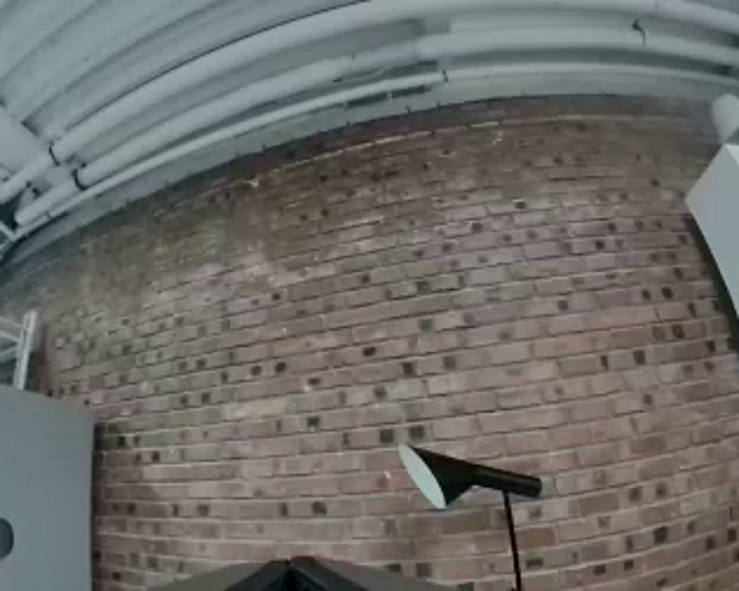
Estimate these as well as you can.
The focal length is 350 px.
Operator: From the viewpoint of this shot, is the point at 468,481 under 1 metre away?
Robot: Yes.
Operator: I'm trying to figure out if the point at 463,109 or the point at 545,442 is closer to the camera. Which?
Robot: The point at 545,442.
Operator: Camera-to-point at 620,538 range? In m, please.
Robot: About 0.701 metres.
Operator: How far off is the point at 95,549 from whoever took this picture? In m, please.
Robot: About 0.748 metres.
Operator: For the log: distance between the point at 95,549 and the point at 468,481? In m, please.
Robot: About 1.194 metres.
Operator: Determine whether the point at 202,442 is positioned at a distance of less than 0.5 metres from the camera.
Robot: No.
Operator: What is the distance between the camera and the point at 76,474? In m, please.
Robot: About 0.764 metres.
